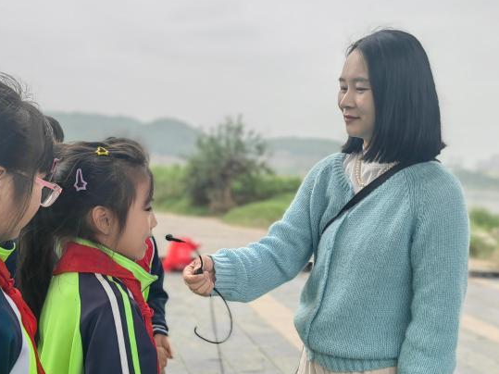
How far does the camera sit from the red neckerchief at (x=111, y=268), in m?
1.64 meters
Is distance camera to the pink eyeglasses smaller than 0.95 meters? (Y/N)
N
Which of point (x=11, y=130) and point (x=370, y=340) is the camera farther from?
Point (x=370, y=340)
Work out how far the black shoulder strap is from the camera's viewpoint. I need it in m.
1.74 meters
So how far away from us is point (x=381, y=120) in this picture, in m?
1.72 meters
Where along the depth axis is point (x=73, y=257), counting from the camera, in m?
1.65 meters
